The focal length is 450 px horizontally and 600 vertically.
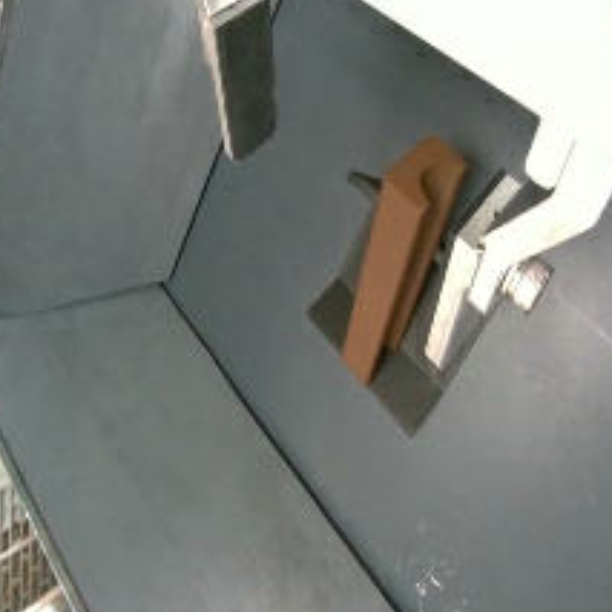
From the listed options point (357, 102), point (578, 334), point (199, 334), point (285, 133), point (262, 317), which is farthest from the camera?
point (199, 334)

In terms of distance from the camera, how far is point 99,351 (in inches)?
19.62

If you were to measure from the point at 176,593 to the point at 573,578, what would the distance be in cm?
33.2

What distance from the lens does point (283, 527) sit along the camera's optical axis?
42.7cm

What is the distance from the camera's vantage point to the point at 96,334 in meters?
0.507

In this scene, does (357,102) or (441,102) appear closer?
(441,102)

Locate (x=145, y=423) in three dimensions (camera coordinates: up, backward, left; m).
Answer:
(-0.092, -0.467, 0.167)

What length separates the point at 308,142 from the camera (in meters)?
0.422

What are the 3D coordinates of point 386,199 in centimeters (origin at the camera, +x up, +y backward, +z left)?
(4.6, -25.6, -4.6)

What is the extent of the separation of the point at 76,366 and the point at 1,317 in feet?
0.358

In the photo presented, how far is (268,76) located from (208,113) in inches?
12.65

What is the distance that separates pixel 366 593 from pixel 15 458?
14.29 inches

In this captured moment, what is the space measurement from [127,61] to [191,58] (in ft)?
0.193

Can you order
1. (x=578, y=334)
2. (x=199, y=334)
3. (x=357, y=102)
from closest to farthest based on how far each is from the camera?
(x=578, y=334), (x=357, y=102), (x=199, y=334)

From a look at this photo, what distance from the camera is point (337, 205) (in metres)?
0.411

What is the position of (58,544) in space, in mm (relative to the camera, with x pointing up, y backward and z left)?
(-170, -425, 234)

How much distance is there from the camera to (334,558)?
41.6 centimetres

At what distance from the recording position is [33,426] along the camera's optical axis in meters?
0.468

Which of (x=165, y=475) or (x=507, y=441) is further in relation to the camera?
(x=165, y=475)

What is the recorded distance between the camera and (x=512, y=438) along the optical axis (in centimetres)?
34.7

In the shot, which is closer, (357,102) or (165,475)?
(357,102)

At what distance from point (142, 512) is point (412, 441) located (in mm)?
263

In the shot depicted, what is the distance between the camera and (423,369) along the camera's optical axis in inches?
14.70
